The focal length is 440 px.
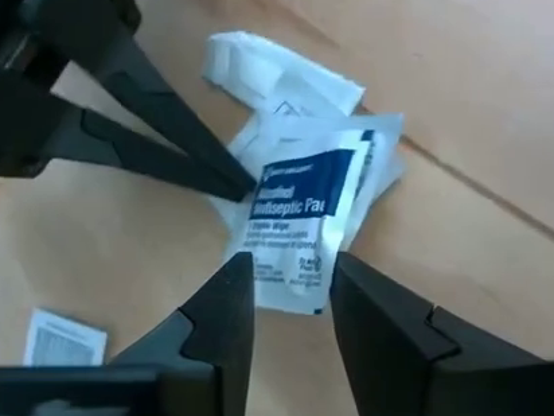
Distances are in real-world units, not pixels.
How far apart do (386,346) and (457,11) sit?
96mm

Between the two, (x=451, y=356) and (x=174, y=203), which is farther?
(x=174, y=203)

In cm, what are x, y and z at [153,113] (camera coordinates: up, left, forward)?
(2.7, 3.5, 12.3)

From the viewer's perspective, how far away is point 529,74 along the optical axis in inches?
4.42

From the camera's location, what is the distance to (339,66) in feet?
0.446

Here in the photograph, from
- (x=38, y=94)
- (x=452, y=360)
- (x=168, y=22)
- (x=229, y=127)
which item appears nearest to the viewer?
(x=452, y=360)

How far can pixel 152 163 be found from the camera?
0.127 metres

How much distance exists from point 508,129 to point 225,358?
0.306 feet

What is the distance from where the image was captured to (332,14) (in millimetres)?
140

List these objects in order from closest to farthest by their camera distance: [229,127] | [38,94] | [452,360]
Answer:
[452,360]
[38,94]
[229,127]

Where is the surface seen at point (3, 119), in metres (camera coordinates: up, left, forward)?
(0.023, 0.070, 0.108)

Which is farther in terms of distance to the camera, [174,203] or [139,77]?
[174,203]

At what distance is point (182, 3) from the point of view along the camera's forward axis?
0.170m

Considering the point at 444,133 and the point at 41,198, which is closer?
the point at 444,133

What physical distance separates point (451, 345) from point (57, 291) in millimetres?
160

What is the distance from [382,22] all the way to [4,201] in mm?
183

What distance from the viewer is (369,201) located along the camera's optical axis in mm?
118

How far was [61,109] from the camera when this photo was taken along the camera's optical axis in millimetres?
117

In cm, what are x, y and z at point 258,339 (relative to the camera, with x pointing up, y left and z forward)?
(-4.0, 0.6, 13.3)

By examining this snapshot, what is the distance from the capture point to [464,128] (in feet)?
0.385

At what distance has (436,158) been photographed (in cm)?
11.9

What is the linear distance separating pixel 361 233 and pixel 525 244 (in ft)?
0.131

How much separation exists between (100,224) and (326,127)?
0.098 meters
